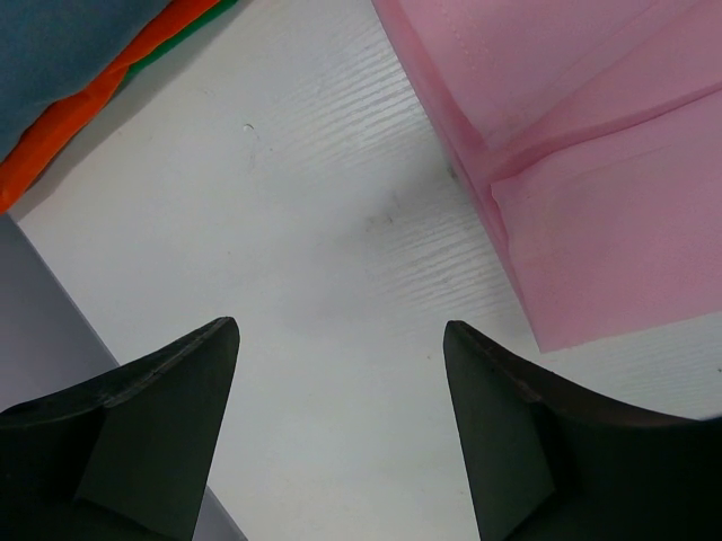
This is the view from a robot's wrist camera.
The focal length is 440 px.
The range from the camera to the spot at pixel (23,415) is 7.0 cm.
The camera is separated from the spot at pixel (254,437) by 31.6 cm.
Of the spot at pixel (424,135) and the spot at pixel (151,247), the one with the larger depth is the spot at pixel (151,247).
